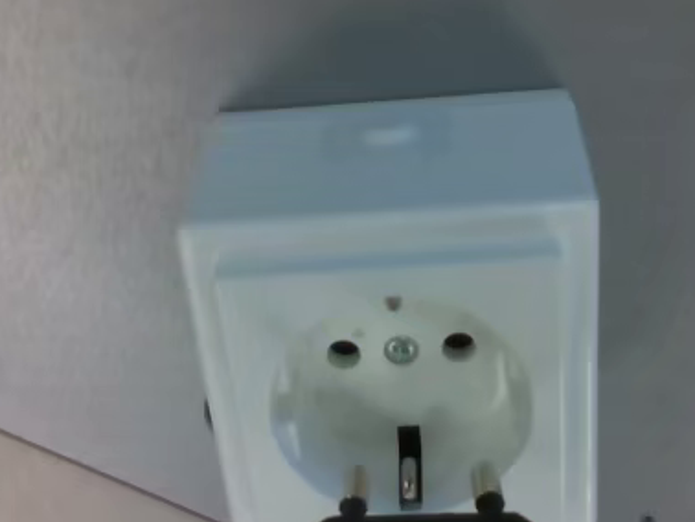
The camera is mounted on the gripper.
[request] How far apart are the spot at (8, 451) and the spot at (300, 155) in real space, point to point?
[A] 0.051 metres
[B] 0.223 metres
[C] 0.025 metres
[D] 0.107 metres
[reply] D
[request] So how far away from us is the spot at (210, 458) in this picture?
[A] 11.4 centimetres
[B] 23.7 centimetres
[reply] B
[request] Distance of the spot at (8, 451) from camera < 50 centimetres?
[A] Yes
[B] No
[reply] A
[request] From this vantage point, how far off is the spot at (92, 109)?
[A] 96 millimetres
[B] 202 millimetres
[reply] B
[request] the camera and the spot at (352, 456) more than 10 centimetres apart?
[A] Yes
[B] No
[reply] A
